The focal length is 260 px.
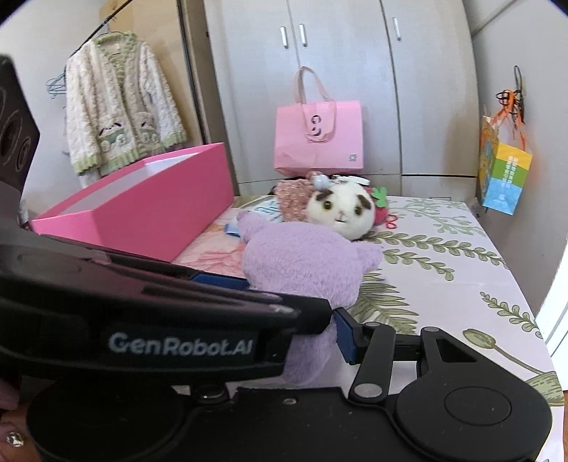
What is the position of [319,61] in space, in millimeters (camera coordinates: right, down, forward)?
(129, -650, 868)

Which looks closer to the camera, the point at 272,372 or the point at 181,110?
the point at 272,372

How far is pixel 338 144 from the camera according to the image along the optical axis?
34.36 inches

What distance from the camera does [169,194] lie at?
0.31 m

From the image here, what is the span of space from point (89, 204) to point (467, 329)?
0.54 m

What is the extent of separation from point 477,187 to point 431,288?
101.2cm

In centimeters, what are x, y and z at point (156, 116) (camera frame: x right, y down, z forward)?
(-59.0, -54.3, 106.5)

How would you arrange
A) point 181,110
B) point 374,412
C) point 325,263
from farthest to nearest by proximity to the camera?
point 181,110 > point 325,263 > point 374,412

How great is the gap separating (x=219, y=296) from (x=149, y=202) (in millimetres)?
253

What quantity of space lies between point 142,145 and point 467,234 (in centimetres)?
117.9

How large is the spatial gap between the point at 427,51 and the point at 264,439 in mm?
1140

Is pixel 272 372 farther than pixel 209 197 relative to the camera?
No

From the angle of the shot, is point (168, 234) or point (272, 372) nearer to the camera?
point (272, 372)

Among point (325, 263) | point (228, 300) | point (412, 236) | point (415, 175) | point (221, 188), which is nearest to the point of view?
point (228, 300)

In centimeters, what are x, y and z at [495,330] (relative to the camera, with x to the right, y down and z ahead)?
(16.7, 7.4, 15.1)

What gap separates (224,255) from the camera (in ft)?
1.04

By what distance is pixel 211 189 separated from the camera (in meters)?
0.41

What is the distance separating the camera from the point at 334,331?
0.12m

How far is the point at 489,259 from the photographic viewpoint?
231 millimetres

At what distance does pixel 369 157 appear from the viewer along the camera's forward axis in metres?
1.00

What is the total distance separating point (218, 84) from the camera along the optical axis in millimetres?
997

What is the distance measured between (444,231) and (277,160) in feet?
2.41

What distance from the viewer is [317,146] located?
0.90 meters
